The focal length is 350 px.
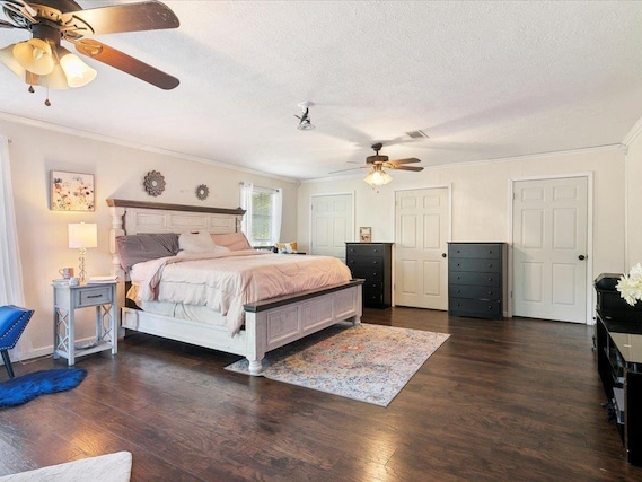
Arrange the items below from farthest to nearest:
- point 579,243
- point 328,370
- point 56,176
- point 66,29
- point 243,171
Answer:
point 243,171 > point 579,243 > point 56,176 > point 328,370 > point 66,29

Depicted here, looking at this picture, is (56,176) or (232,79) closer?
(232,79)

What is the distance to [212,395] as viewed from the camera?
2.80 m

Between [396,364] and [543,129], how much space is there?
3069 mm

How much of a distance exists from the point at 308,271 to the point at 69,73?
280 centimetres

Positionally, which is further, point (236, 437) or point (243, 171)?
point (243, 171)

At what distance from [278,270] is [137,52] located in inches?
86.1

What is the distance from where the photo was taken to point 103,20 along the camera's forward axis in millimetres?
1523

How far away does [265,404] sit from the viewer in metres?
2.63

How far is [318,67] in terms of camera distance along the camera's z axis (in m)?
2.47

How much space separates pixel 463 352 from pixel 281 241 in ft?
14.1

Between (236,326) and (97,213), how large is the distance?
2.41 m

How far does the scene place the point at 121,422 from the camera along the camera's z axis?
2403 mm

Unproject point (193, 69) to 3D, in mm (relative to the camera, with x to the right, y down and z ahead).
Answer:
(-916, -1236, 2530)

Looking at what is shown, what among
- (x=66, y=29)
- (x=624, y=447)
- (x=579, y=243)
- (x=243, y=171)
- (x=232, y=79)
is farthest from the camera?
(x=243, y=171)

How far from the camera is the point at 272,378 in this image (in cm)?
310

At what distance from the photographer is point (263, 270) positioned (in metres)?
3.50

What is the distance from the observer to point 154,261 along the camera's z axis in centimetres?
406

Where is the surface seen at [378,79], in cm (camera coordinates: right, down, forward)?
(44, -123, 265)

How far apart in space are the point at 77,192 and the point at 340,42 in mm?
3504

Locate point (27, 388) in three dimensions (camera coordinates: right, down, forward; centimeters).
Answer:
(-238, 120, 288)

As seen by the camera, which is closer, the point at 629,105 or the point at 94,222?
the point at 629,105

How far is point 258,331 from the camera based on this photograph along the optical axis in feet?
10.6
